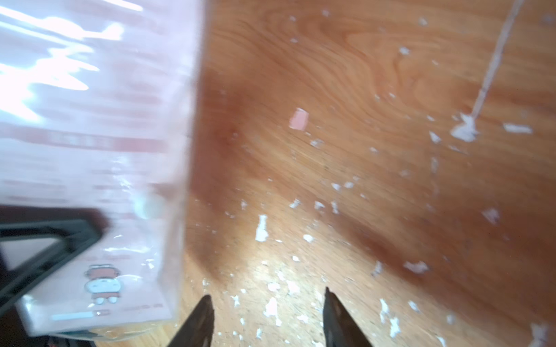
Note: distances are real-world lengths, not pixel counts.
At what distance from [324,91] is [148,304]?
0.173 meters

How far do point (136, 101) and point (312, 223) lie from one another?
4.84 inches

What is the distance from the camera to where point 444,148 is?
0.436 ft

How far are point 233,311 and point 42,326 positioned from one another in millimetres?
115

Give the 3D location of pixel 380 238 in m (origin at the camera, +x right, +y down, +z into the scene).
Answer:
(0.062, 0.037, 0.142)

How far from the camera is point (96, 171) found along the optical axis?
91 millimetres

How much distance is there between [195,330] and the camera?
0.235ft

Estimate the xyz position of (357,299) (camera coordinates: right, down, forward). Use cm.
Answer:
(4.9, 7.4, 14.4)

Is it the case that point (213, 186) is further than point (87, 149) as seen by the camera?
Yes

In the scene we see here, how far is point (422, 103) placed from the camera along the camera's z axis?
0.460ft

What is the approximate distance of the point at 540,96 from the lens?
0.389 ft

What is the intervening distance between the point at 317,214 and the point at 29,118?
149 mm

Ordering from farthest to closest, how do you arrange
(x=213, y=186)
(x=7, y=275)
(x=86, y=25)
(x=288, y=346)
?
(x=213, y=186)
(x=288, y=346)
(x=7, y=275)
(x=86, y=25)

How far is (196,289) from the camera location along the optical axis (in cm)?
19.9

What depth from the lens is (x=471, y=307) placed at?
121mm

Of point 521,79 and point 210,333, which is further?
point 521,79

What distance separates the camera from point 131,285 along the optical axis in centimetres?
12.2

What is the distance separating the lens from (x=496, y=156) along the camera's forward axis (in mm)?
123

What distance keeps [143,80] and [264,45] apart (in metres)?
0.138

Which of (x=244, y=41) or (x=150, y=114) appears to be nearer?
(x=150, y=114)

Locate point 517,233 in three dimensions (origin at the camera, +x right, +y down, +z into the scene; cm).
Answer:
(11.7, 2.8, 11.7)

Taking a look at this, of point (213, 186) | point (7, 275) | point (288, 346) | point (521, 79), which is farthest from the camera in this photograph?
point (213, 186)

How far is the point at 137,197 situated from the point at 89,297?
2.73 inches
